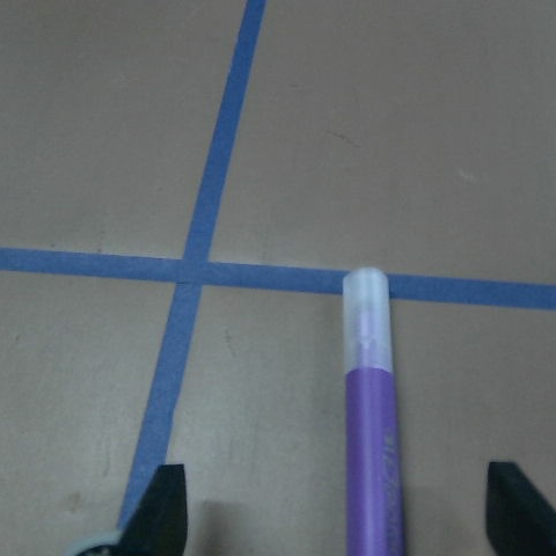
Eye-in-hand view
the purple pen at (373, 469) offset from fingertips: right 0.01 m; up 0.00 m; back 0.01 m
